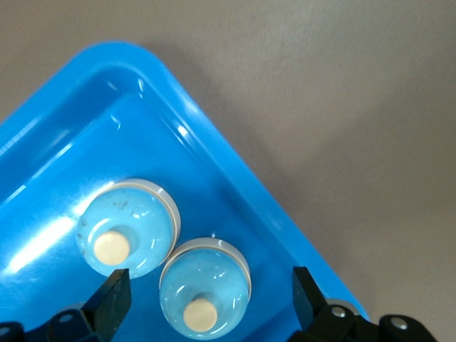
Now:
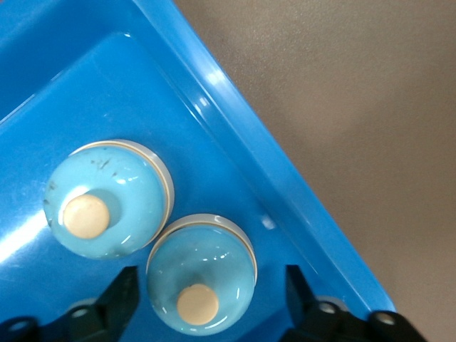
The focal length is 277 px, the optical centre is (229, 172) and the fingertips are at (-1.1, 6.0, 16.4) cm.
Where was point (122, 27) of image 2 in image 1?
[132, 89]
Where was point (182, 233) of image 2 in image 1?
[187, 255]
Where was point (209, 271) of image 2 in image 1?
[210, 288]
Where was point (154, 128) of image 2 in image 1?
[161, 167]
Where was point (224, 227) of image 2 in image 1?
[222, 250]
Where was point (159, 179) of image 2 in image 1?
[167, 210]
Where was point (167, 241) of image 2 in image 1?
[175, 262]
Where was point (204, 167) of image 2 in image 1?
[203, 197]
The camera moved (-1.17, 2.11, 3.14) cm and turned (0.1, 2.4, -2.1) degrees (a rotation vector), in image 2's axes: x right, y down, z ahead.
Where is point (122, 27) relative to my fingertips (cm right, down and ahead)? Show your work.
Match in image 1: (132, 89)
Lens distortion: small
Without the rotation = (132, 89) rotated by (-0.1, -2.4, 2.1) degrees = (122, 84)
Disparity in y = 84 − 27 = 57 px
Pixels from centre = 84 − 172 = -88 px
Depth = (focal length × move down − pixels from centre × move ahead) / disparity = (277 × 2.11 − (-88) × 3.14) / 57 = (584.47 − (-276.32)) / 57 = 860.79 / 57 = 15.1 cm
Right of the camera = (x − centre x) × depth / focal length = (122 − 229) × 15.1 / 277 = -5.8 cm
Down from the camera = (y − centre y) × depth / focal length = (27 − 172) × 15.1 / 277 = -7.9 cm
From the fingertips = (right, down, depth) − fingertips = (-5.8, -7.9, 15.1) − (-1.1, 6.0, 16.4) = (-4.7, -13.9, -1.3) cm
Is that point where the fingertips would close? no
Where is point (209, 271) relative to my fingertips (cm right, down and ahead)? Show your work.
Match in image 1: (210, 288)
Lens distortion: small
Without the rotation = (210, 288) rotated by (-0.1, -2.4, 2.1) degrees = (194, 288)
Disparity in y = 288 − 271 = 17 px
Pixels from centre = 288 − 172 = 116 px
Depth = (focal length × move down − pixels from centre × move ahead) / disparity = (277 × 2.11 − 116 × 3.14) / 17 = (584.47 − 364.24) / 17 = 220.23 / 17 = 13.0 cm
Right of the camera = (x − centre x) × depth / focal length = (209 − 229) × 13.0 / 277 = -0.9 cm
Down from the camera = (y − centre y) × depth / focal length = (271 − 172) × 13.0 / 277 = 4.6 cm
From the fingertips = (right, down, depth) − fingertips = (-0.9, 4.6, 13.0) − (-1.1, 6.0, 16.4) = (0.2, -1.4, -3.4) cm
Is that point where the fingertips would close? maybe
